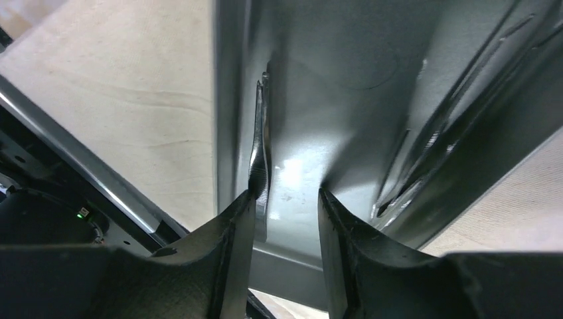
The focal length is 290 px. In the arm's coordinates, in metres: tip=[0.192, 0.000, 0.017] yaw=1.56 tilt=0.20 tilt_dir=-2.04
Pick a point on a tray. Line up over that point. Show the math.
Tray: at (332, 73)
Where the gripper would land: (288, 187)
Gap right in the image ~ 0.015 m
Gap up in the image ~ 0.069 m
Image right, in the arm's axes = (cos(yaw), sin(yaw)) = (cos(1.56), sin(1.56)) = (0.011, 1.000)
Image up, in the arm's axes = (-sin(yaw), cos(yaw)) = (-1.000, 0.011)
Move = gap right * image right + gap up * image up = 0.015 * (0.011, 1.000) + 0.069 * (-1.000, 0.011) = (-0.069, 0.016) m
Target = tip + move = (0.192, 0.000) + (-0.069, 0.016) = (0.123, 0.016) m
Length of the move = sqrt((-0.069)**2 + 0.016**2) = 0.071 m
Lined up before the move (within 0.02 m)? 0.071 >= 0.02, so no
